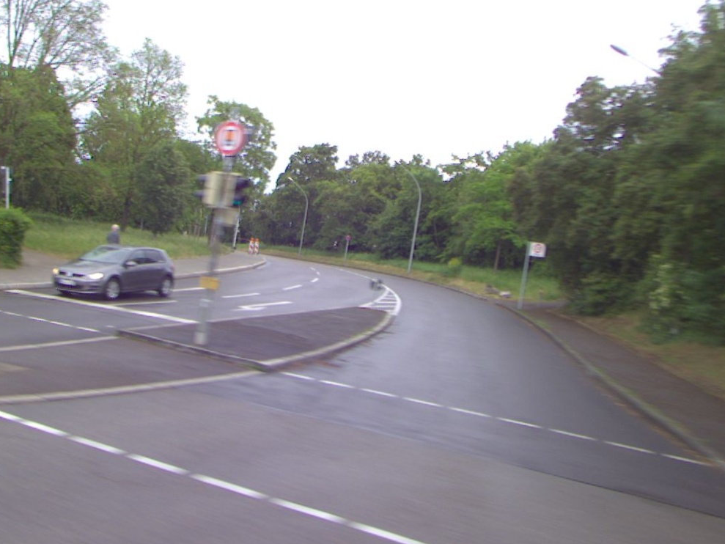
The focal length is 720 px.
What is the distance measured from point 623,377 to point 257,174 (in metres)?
33.2

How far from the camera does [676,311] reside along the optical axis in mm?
24092

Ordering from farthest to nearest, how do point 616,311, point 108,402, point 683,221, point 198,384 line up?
point 616,311 → point 683,221 → point 198,384 → point 108,402

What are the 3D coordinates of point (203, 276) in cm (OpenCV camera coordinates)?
(-682, 20, 3032)

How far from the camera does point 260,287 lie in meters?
29.8

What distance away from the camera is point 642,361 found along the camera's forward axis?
20271 millimetres

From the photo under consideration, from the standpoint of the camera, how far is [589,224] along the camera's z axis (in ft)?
97.2

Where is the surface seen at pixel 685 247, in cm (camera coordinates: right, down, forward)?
(925, -65, 2236)

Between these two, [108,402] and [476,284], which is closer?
[108,402]

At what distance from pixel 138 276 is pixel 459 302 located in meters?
19.2

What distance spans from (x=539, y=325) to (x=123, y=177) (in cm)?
2582

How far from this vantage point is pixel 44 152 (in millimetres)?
37282

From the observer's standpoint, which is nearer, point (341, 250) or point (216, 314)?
point (216, 314)

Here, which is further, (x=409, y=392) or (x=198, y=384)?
(x=409, y=392)

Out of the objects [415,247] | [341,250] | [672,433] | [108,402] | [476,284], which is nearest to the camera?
[108,402]

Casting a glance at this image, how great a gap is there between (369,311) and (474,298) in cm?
1787

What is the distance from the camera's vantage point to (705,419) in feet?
41.1

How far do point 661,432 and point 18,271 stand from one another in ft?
61.7

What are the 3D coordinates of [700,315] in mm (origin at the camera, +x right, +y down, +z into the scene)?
(8796, 1129, 20257)

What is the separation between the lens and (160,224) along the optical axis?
37.3 meters

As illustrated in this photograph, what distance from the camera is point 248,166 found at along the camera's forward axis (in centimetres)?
4904

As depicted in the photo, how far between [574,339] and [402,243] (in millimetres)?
42404

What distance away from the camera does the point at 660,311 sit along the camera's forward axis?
23.6 m
